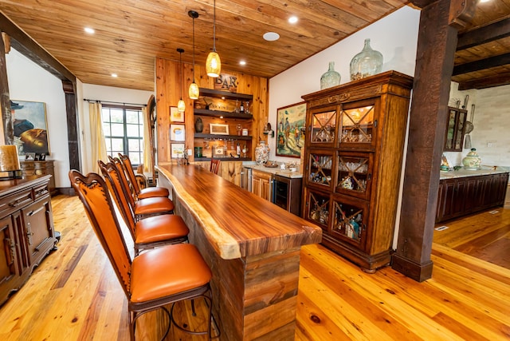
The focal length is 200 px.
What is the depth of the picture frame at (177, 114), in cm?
396.9
